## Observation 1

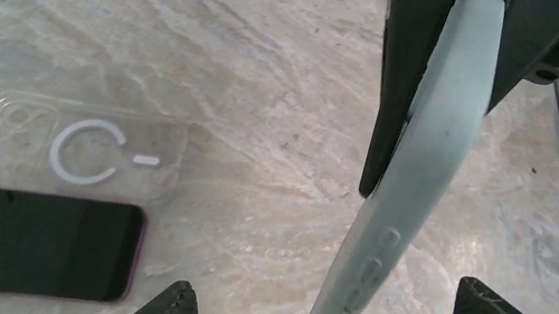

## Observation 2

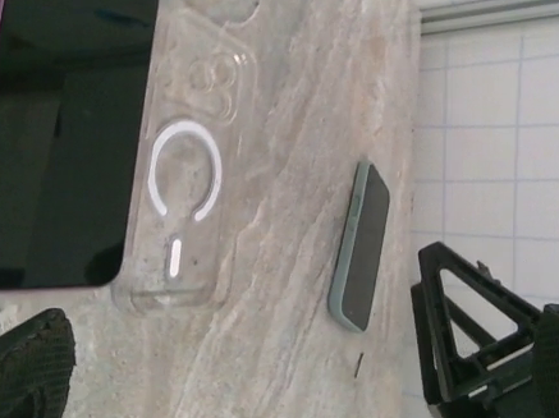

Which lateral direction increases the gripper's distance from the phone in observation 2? right
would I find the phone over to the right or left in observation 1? left
